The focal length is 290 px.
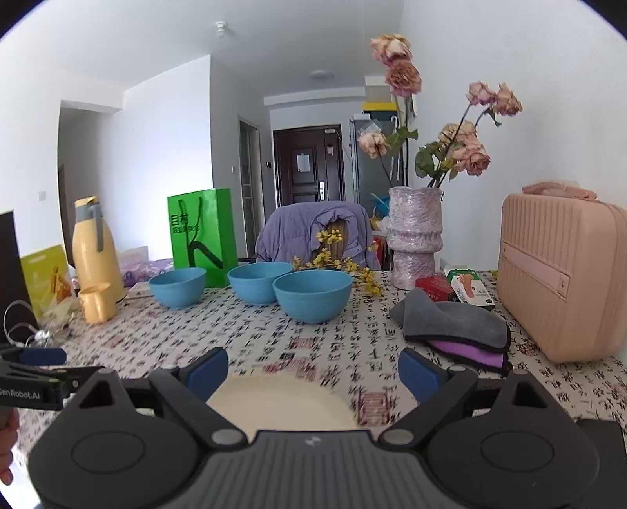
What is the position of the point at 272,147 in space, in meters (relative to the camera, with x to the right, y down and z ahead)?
(-0.729, -2.388, 4.698)

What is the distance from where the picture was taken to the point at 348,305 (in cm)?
60.1

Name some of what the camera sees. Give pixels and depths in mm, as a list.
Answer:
- pink case (563, 274): 279 mm
- grey-purple cloth (454, 325): 386 mm

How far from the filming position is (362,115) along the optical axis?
9.241 feet

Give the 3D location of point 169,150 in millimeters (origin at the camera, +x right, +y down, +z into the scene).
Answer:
(-1626, -1478, 2730)

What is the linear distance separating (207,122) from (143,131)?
91.1 centimetres

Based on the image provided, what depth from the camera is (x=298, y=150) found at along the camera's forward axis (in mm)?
4704

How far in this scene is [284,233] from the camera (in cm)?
138.4

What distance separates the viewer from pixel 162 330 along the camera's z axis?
0.526 m

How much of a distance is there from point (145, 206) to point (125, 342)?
3.152 meters

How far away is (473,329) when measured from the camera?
379 millimetres

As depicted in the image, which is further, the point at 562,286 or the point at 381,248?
the point at 381,248

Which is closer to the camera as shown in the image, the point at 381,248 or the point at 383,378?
the point at 383,378

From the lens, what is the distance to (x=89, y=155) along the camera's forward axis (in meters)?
2.866

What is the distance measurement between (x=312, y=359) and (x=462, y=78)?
1289mm

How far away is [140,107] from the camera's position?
260.7 cm

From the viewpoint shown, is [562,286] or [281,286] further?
[281,286]

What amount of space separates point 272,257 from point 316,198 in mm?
3765
